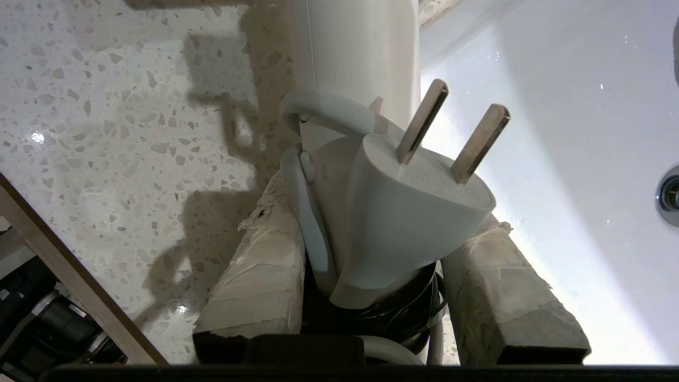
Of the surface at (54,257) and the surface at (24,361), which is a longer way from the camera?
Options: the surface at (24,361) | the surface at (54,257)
the surface at (24,361)
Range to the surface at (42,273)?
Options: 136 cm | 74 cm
74 cm
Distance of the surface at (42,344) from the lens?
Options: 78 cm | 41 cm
78 cm
